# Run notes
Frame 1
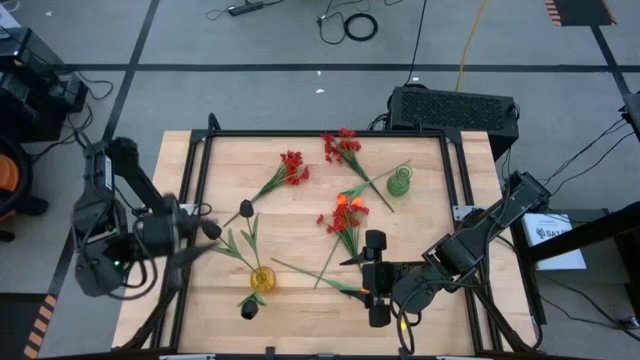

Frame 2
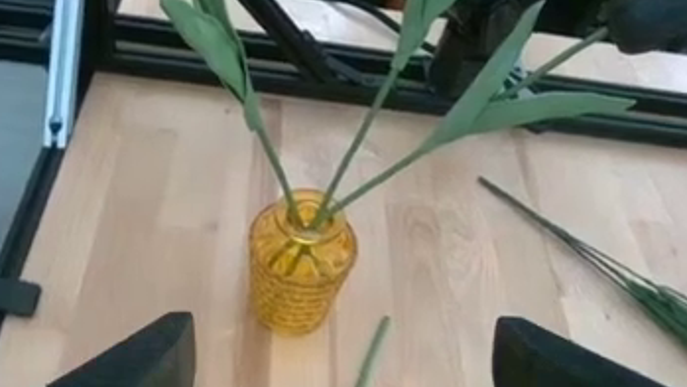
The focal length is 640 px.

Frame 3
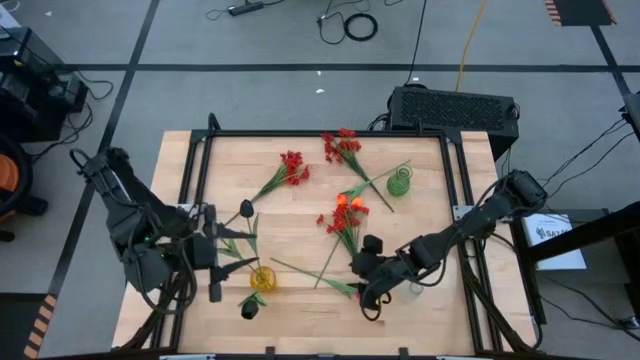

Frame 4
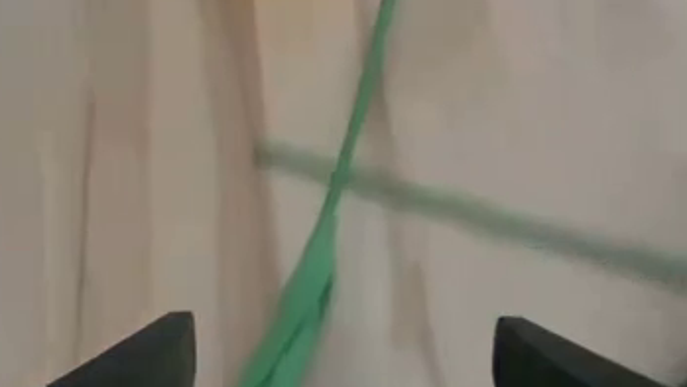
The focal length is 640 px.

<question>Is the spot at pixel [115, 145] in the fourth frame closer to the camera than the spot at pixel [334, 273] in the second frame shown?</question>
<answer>Yes.</answer>
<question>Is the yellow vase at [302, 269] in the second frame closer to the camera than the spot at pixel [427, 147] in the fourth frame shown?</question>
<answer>No.</answer>
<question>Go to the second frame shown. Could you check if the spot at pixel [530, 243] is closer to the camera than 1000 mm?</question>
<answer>Yes.</answer>
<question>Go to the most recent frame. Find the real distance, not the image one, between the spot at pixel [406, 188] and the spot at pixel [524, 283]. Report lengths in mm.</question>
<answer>52</answer>
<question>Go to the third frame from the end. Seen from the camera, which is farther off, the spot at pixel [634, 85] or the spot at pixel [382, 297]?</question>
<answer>spot at pixel [634, 85]</answer>
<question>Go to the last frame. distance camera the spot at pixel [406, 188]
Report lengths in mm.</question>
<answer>232</answer>
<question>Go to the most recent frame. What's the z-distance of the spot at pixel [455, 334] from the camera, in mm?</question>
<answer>209</answer>
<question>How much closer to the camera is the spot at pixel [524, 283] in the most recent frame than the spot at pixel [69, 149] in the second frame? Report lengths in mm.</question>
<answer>315</answer>
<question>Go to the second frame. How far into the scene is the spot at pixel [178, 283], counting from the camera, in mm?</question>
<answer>462</answer>
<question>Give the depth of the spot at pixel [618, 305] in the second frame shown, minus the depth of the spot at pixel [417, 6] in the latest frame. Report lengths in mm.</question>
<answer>271</answer>
